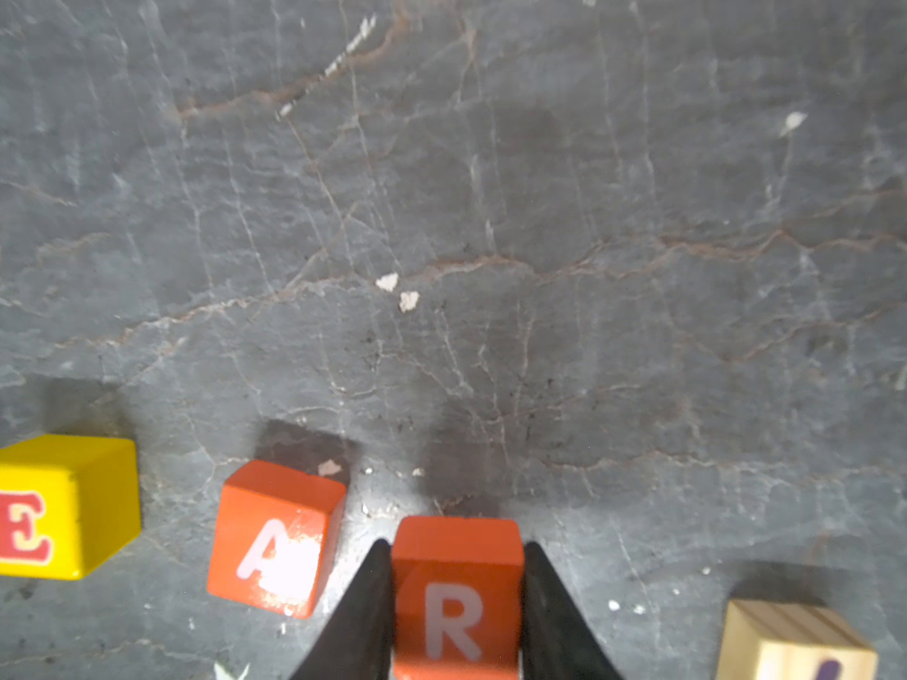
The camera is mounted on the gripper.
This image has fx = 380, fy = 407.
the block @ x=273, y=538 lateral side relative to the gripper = left
